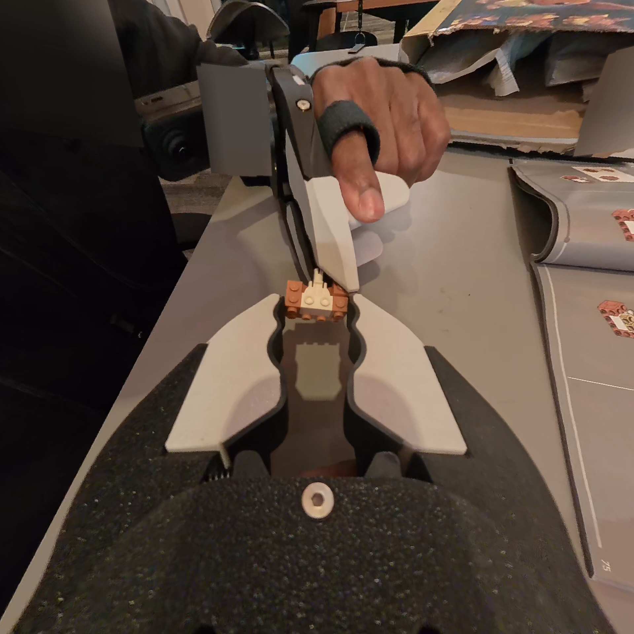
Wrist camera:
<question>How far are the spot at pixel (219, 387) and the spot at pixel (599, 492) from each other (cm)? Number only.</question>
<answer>18.8</answer>
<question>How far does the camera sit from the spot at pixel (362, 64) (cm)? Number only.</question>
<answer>14.3</answer>
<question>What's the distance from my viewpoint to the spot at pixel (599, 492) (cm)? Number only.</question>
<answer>13.1</answer>
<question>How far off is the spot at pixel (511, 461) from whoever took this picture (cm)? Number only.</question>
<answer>6.1</answer>
